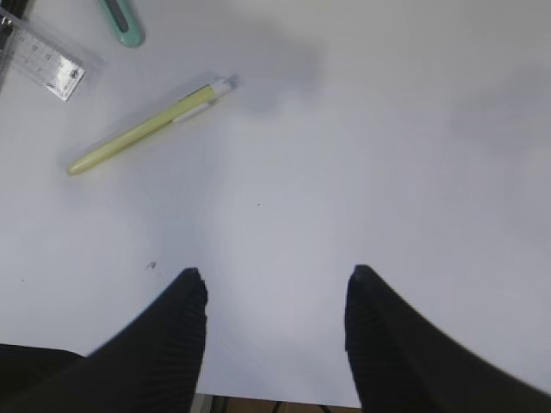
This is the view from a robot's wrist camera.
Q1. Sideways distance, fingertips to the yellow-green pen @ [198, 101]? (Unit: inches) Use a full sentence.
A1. To be in line with the yellow-green pen @ [198, 101], the fingertips should slide 1.9 inches left.

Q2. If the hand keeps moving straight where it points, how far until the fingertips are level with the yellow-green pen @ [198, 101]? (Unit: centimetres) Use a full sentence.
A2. Only counting the approach direction, the yellow-green pen @ [198, 101] is forward of the fingertip plane by 19.3 centimetres.

